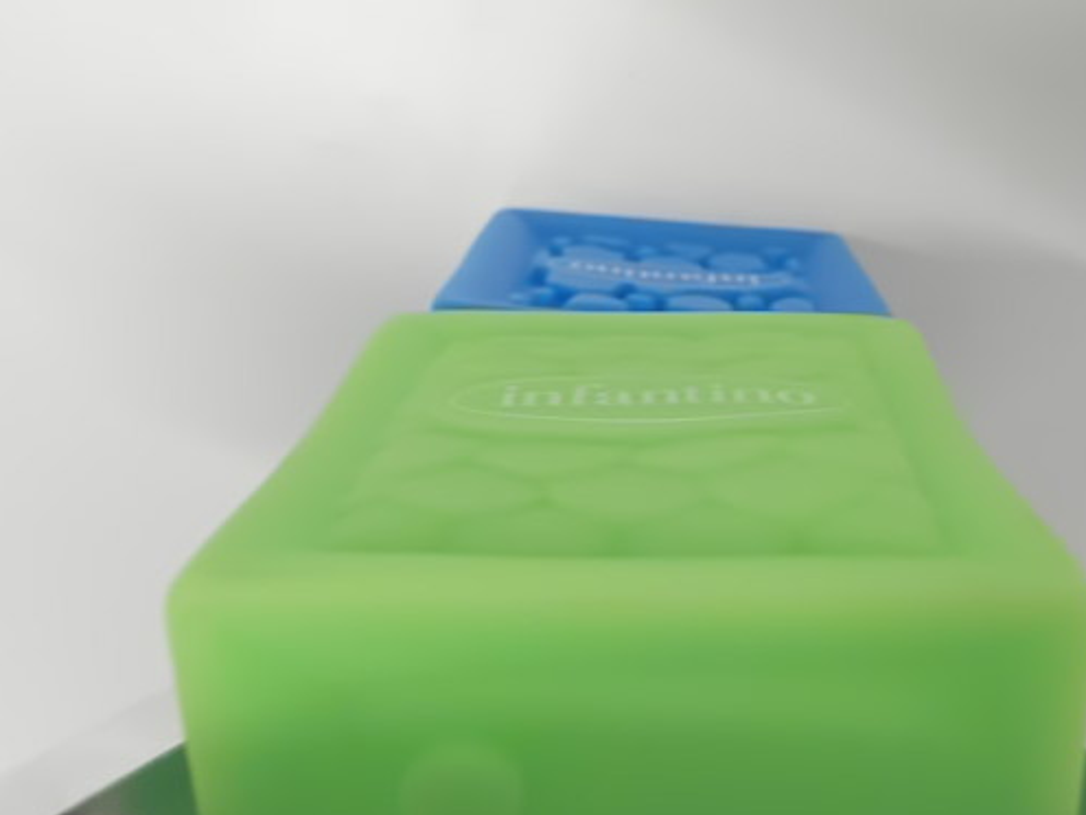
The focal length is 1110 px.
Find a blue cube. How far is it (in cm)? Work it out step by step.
Position in the image: (537, 259)
Opposite edges: (464, 258), (862, 268)
Size in pixels = sqrt((862 - 464)^2 + (268 - 258)^2) = 398 px
Real size ≈ 5.4 cm
Distance from the camera = focal length * real size / size in pixels = 1110 * 5.4 / 398 = 15.1 cm
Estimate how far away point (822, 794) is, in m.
0.073
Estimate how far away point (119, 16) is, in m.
0.161
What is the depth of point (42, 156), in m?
0.167
